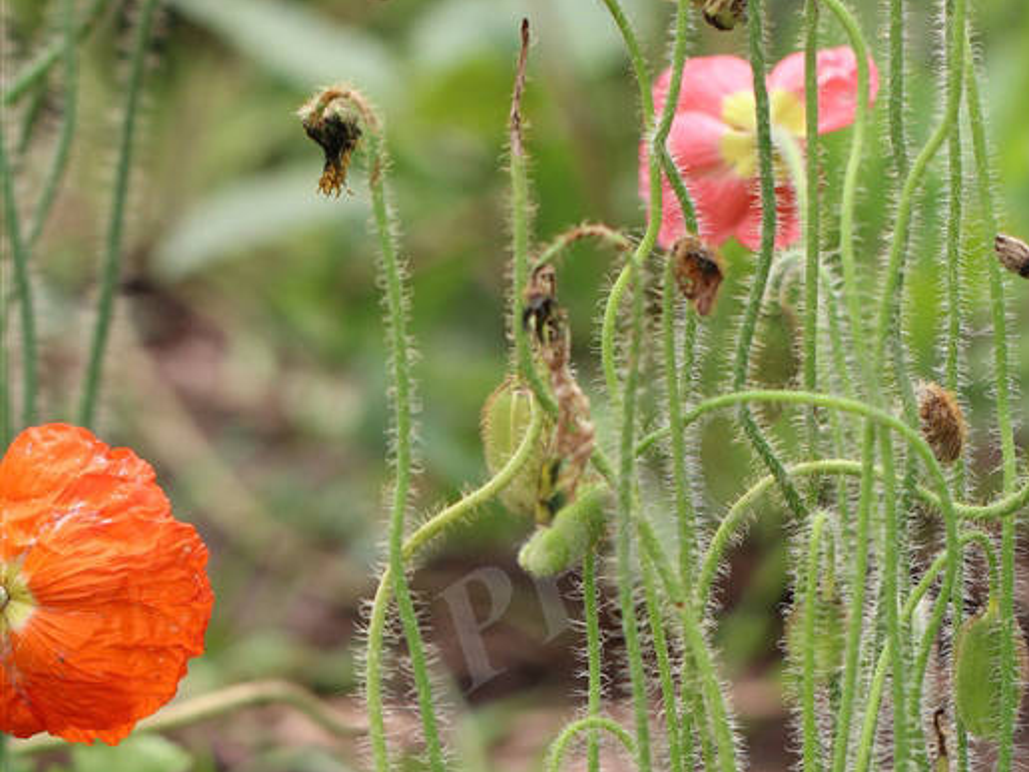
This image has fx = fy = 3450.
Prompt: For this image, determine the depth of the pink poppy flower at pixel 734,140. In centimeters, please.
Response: 60.3 centimeters.

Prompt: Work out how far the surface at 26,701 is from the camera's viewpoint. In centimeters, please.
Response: 62.3 centimeters.

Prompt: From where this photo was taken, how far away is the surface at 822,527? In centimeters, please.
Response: 57.3 centimeters.

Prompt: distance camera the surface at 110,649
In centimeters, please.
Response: 61.8 centimeters.

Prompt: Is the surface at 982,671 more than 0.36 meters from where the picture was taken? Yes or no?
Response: Yes.

